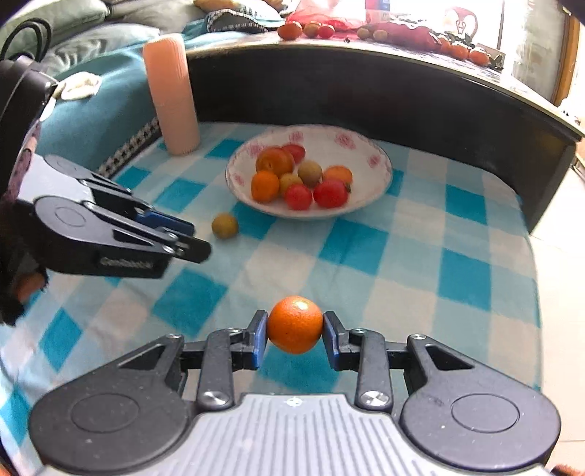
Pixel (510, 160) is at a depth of 27.4 cm.
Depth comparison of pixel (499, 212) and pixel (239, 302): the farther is pixel (499, 212).
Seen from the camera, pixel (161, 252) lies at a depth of 14.0 cm.
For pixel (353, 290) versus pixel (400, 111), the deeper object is pixel (400, 111).
